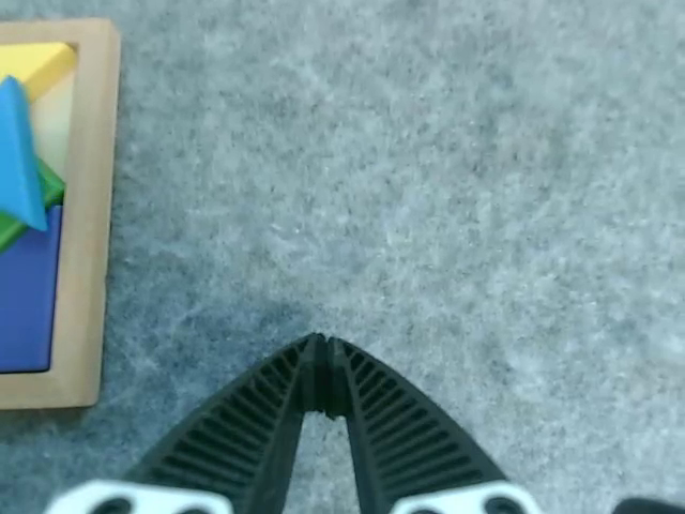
Camera-to-point at [482, 343] range? I need it in cm. Answer in JSON.
=> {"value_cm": 14.1}
How far does the point at [377, 159] lie from the point of view of this shot? I need it in cm. Answer in JSON.
=> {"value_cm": 15.3}
Estimate the camera's range to the point at [271, 351]. I need it in cm. Answer in JSON.
=> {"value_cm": 14.1}
Along the viewing direction, how far away is the point at [502, 65]? I need it in cm. Answer in JSON.
=> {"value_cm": 15.9}
Distance between the point at [482, 343] and the point at [271, 351] please
I need it in cm. Answer in JSON.
=> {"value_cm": 6.2}
How far away does the point at [446, 303] sit from the point where this was shot? I need it in cm. Answer in JSON.
=> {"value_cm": 14.4}
